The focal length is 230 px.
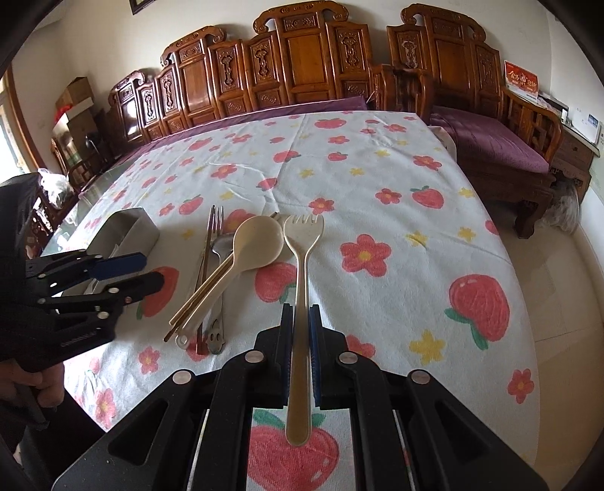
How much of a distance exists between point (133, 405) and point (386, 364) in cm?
26.3

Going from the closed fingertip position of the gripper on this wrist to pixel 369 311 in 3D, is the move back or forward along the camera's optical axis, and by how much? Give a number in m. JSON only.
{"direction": "forward", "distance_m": 0.073}

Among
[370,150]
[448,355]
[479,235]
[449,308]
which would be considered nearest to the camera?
[448,355]

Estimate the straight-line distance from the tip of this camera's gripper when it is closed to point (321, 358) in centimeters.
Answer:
5.1

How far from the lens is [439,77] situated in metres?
0.792

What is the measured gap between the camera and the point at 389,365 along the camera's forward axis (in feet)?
0.549

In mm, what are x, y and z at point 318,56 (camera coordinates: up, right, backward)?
(1039, 92, -889)

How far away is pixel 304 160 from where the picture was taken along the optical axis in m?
0.394

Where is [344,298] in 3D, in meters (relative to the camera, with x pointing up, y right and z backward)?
(-0.041, 0.041, -0.215)

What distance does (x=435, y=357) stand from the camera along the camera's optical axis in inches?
6.35

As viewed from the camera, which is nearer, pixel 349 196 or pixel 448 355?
pixel 448 355

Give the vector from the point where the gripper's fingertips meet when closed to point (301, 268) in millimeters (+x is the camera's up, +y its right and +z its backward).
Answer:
(28, -1, -19)

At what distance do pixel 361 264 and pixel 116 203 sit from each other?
2.098ft

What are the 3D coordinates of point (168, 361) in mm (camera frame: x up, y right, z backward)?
(-111, -138, -196)

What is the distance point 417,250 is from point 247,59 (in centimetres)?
137.6

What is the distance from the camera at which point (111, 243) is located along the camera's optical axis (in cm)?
32.8

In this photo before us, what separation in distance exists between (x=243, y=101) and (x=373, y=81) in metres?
0.740

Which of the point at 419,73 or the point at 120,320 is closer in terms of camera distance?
the point at 120,320

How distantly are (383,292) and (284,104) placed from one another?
4.130 feet

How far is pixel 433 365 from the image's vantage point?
6.19 inches

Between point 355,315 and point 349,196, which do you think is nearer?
point 355,315

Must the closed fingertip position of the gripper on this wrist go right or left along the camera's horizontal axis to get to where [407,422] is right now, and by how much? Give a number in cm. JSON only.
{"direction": "right", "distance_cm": 3.3}

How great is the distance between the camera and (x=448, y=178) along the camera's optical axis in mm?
308

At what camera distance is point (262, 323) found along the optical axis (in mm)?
212

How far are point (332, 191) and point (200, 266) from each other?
20.6 centimetres

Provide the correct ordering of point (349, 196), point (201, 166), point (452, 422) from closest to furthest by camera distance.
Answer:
point (452, 422) < point (349, 196) < point (201, 166)

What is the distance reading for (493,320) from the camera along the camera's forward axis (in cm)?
16.4
